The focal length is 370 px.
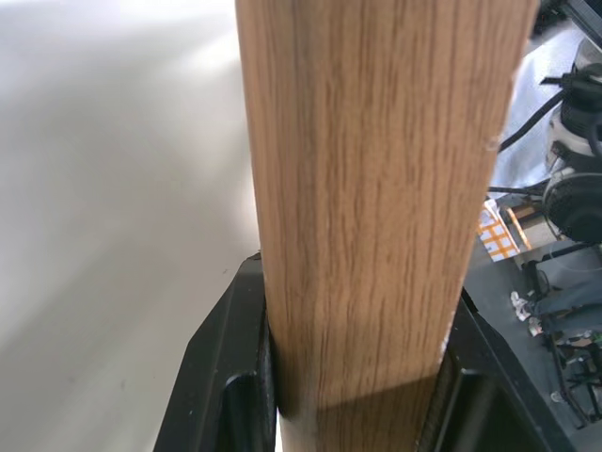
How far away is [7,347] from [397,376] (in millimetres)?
125

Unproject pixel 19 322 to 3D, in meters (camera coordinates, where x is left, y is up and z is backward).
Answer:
(0.094, -0.032, -0.123)

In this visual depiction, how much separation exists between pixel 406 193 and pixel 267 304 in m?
0.030

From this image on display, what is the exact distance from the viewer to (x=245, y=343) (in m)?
0.061

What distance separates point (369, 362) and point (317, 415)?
1.5 cm

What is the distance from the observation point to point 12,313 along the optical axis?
12.3 centimetres

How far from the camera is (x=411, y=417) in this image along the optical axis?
0.067m

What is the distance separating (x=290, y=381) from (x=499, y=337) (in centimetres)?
3.8

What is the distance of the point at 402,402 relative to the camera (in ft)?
0.214

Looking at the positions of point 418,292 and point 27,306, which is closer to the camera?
point 418,292

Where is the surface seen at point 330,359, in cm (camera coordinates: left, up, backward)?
(-0.5, -2.2, -6.1)

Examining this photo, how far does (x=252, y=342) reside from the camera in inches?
2.43

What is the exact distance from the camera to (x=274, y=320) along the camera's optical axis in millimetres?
63

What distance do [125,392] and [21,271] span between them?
2.23 inches

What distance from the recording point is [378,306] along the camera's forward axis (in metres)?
0.057

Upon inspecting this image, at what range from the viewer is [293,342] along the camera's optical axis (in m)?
0.061

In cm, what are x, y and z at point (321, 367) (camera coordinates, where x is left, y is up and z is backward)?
(-0.3, -2.3, -6.2)

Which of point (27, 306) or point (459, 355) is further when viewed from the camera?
point (27, 306)

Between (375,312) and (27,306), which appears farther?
(27,306)

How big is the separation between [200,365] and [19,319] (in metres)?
0.101

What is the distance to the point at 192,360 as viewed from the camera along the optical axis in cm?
6.1
